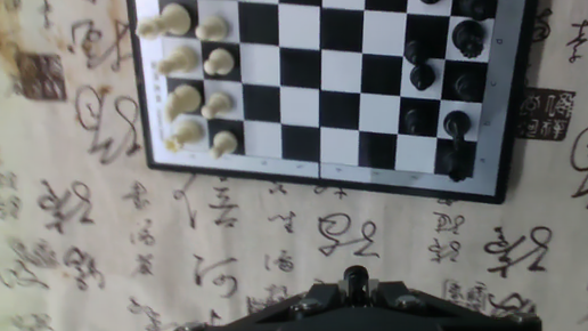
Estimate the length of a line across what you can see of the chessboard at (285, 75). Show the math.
True size ≈ 21.8 cm
Endpoints: (137, 75), (523, 75)
Size in pixels = 523 - 137 = 386 px
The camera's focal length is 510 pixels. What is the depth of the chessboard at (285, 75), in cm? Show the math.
Distance from the camera = focal length × true size / size in pixels = 510 × 21.8 / 386 = 28.8 cm
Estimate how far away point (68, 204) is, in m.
0.357
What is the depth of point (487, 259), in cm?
33.0
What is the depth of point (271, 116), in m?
0.299
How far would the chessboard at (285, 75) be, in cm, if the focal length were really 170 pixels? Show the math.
Distance from the camera = focal length × true size / size in pixels = 170 × 21.8 / 386 = 9.6 cm
